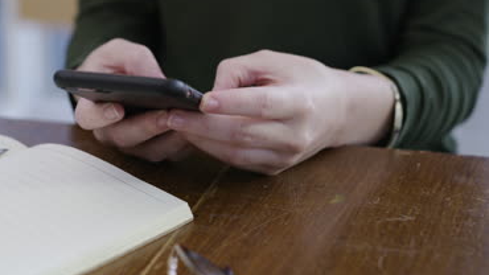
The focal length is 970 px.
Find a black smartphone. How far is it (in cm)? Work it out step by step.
Location: (130, 90)
Edge pixels: (53, 78), (200, 99)
Size in the image = √((200 - 53)² + (99 - 78)²) = 148 px
True size ≈ 11.5 cm
Depth = focal length × true size / size in the image = 970 × 11.5 / 148 = 75.4 cm
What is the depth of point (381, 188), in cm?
80.8
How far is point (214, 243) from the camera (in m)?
0.709
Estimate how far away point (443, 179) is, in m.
0.831
